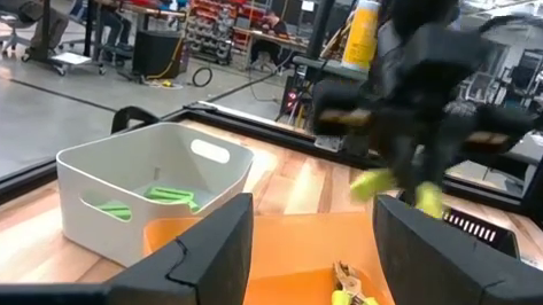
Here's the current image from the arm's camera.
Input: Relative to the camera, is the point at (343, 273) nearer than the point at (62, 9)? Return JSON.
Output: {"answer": true}
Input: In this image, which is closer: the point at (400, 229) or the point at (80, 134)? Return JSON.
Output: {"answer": "point at (400, 229)"}
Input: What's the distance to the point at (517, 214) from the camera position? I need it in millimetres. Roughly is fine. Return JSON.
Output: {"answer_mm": 718}
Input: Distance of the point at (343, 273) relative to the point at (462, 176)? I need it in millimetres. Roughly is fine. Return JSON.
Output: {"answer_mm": 552}
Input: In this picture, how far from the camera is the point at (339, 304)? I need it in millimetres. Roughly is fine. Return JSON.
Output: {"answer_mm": 347}
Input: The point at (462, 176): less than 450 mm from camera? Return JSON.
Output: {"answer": false}
